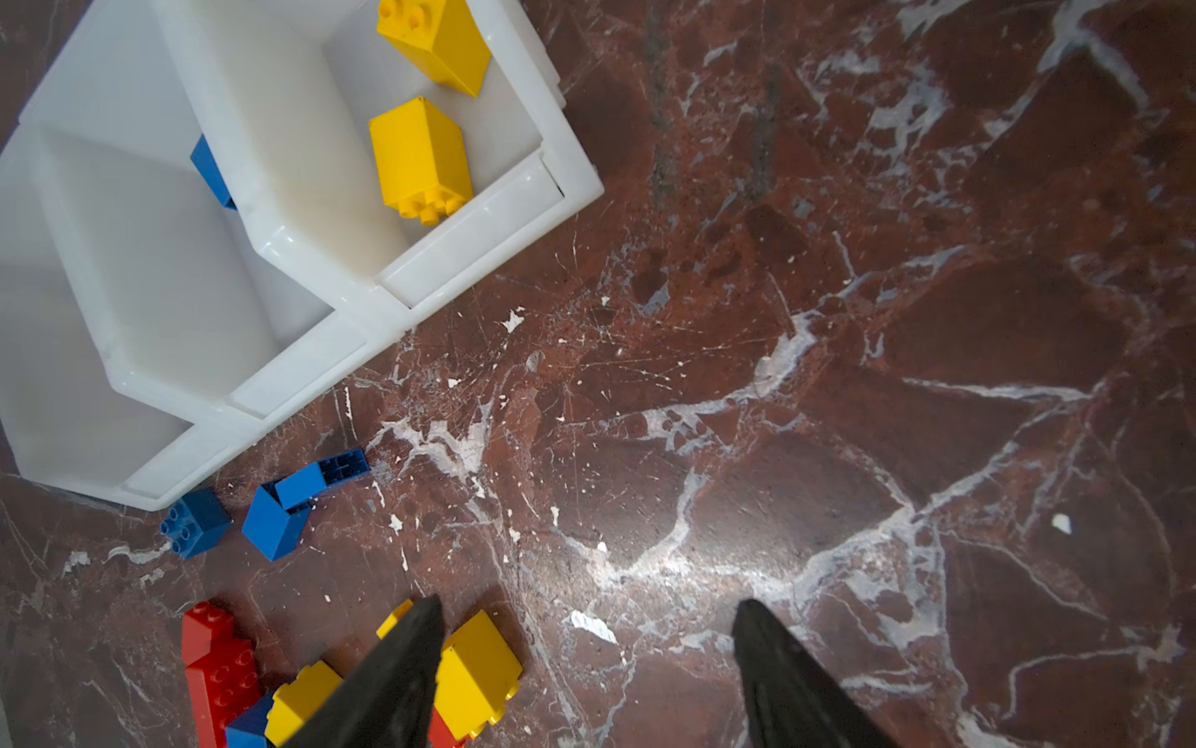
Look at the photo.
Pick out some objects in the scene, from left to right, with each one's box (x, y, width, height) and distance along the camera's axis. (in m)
- white plastic bin: [0, 0, 602, 509]; 0.261 m
- blue toy brick: [159, 488, 72, 71]; 0.296 m
- red toy brick: [182, 602, 52, 64]; 0.309 m
- red toy brick: [186, 639, 75, 109]; 0.295 m
- blue toy brick: [191, 136, 46, 74]; 0.239 m
- blue toy brick: [243, 481, 69, 81]; 0.275 m
- yellow toy brick: [265, 660, 77, 86]; 0.265 m
- blue toy brick: [277, 449, 93, 60]; 0.242 m
- yellow toy brick: [370, 97, 103, 129]; 0.195 m
- yellow toy brick: [377, 0, 114, 97]; 0.186 m
- yellow toy brick: [435, 611, 87, 130]; 0.219 m

